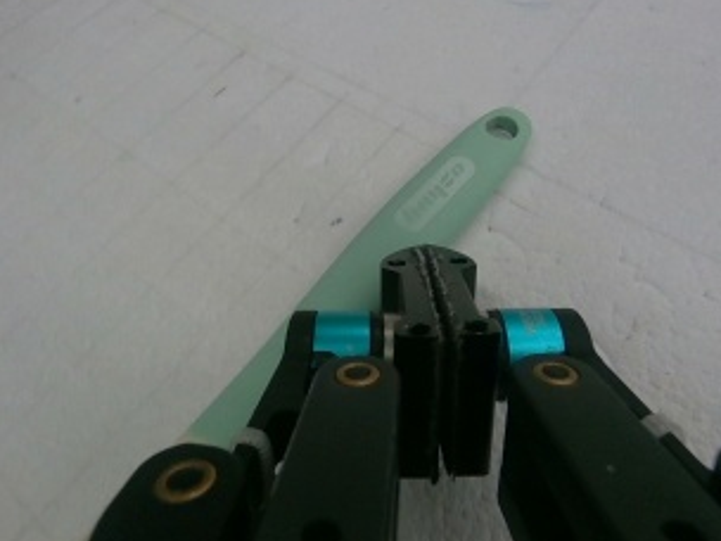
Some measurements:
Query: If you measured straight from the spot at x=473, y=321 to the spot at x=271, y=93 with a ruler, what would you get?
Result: roughly 10.3 centimeters
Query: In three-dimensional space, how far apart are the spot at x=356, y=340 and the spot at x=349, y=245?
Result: roughly 3.2 centimeters
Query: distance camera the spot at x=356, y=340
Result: roughly 7.8 centimeters
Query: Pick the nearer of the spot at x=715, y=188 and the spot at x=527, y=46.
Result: the spot at x=715, y=188
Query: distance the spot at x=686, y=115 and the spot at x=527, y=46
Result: roughly 4.6 centimeters
